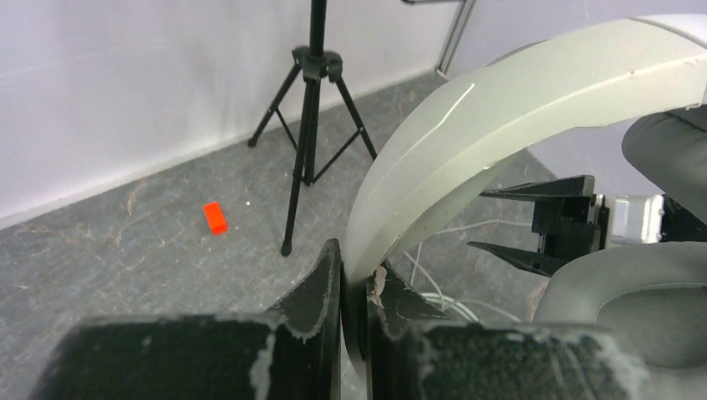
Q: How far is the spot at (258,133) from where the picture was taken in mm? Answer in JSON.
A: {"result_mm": 706}
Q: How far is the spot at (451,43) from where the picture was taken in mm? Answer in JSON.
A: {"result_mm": 965}
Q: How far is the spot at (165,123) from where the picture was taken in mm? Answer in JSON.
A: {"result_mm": 660}
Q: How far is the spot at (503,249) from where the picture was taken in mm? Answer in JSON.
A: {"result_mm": 402}
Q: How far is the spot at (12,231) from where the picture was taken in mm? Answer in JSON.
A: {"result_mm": 591}
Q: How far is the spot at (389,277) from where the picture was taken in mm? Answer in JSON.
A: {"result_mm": 103}
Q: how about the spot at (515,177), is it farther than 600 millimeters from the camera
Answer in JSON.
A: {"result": true}
